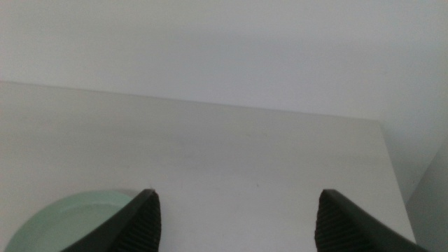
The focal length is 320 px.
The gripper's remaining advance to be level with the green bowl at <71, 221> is 27.8 centimetres.
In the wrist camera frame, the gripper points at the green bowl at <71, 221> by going down.
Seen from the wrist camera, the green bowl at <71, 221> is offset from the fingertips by 22.6 centimetres left.
